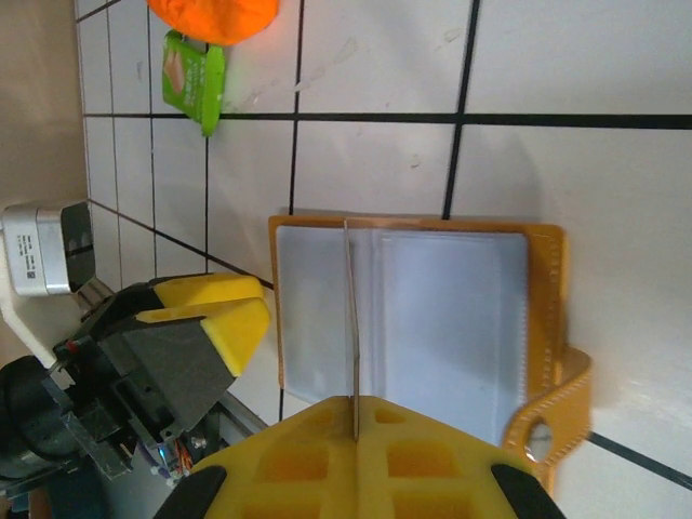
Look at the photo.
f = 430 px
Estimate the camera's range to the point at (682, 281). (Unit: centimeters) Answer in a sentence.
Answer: That's 11.8 centimeters.
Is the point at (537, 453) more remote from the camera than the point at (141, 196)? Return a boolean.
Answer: False
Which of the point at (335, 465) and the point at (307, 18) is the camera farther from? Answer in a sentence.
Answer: I'd go with the point at (307, 18).
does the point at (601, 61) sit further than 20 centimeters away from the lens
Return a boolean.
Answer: False
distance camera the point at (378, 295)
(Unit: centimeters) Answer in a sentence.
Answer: That's 19.0 centimeters.
